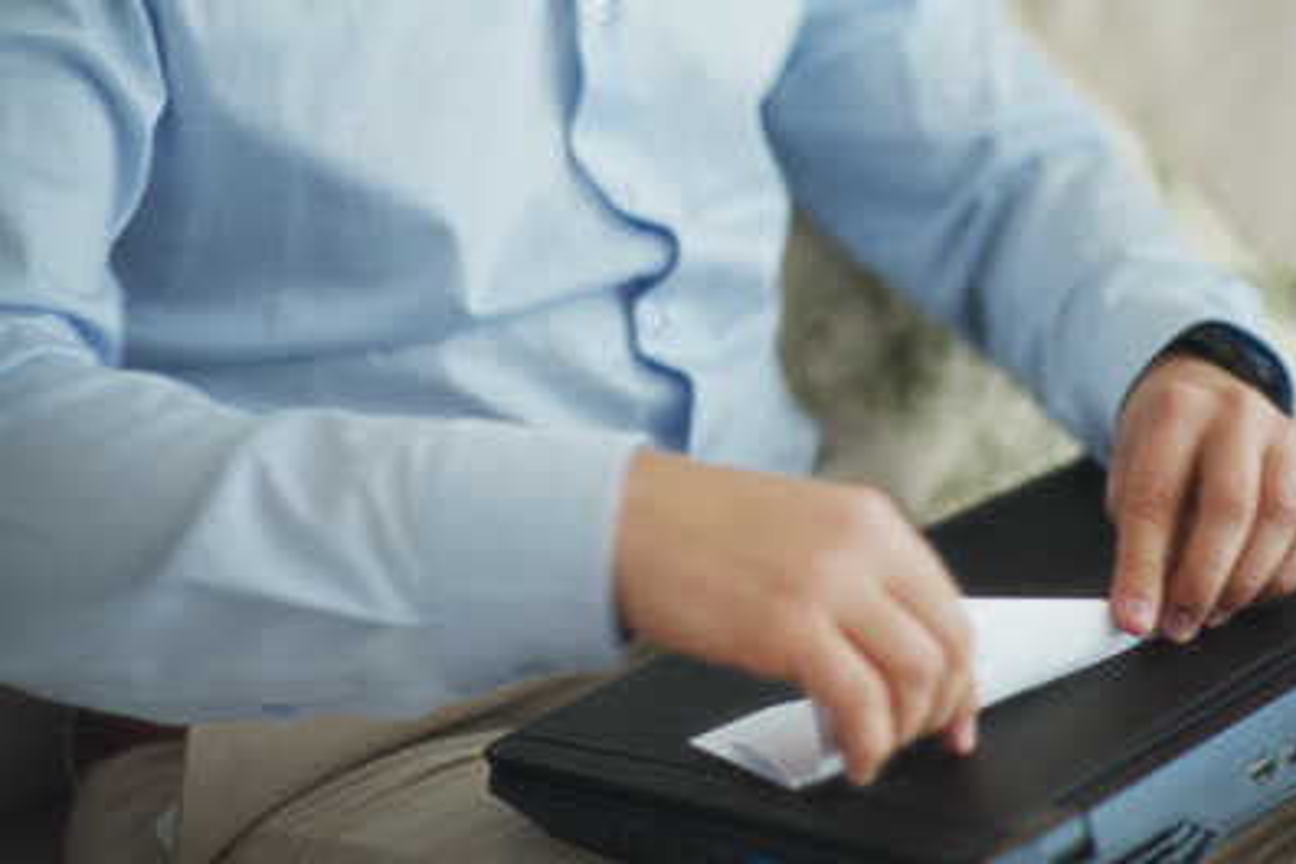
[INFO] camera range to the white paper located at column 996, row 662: 89.5 centimetres.
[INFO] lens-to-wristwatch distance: 109.7 centimetres.
